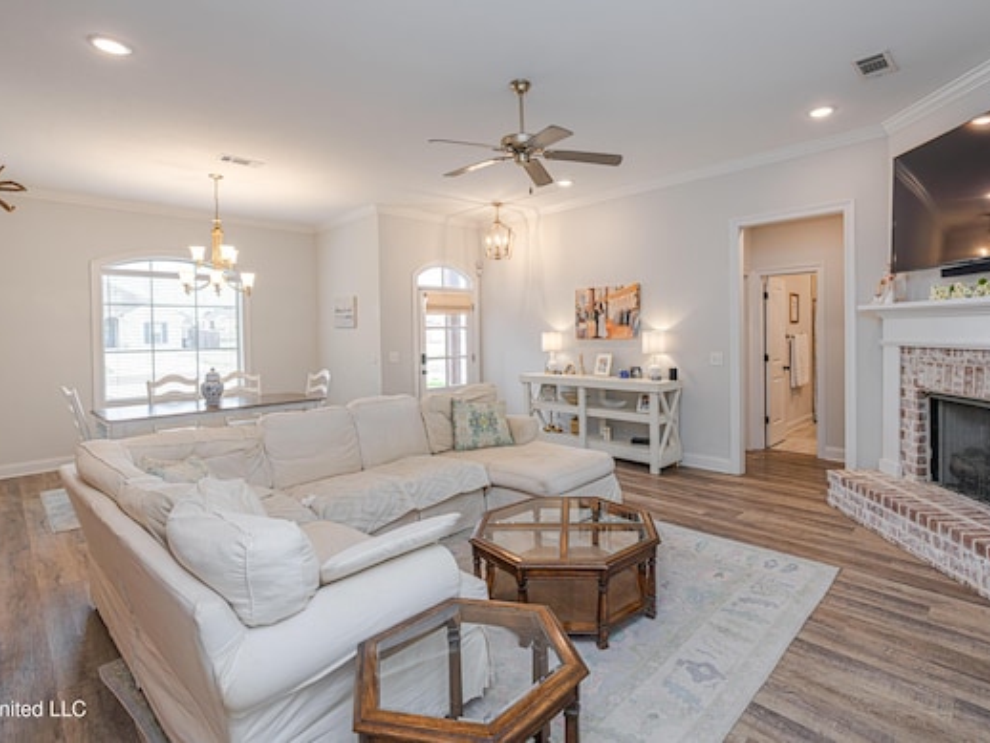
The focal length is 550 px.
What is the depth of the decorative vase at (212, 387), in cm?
483.6
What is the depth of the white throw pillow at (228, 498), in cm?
206.6
